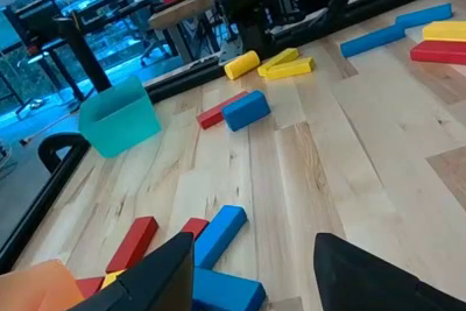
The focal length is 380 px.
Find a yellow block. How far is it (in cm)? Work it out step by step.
Position in the image: (297, 66)
Edges: (267, 73), (314, 63)
Span in the image = sqrt((314 - 267)**2 + (73 - 63)**2) = 48 px
True span ~ 7.9 cm
Distance = focal length * true span / span in the image = 380 * 7.9 / 48 = 62.5 cm
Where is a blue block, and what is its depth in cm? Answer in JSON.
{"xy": [227, 296], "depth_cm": 28.5}
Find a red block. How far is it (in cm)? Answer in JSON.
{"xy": [132, 249], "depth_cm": 38.4}
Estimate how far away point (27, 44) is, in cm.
369.9
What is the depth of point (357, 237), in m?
0.298
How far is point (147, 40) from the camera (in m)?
3.940
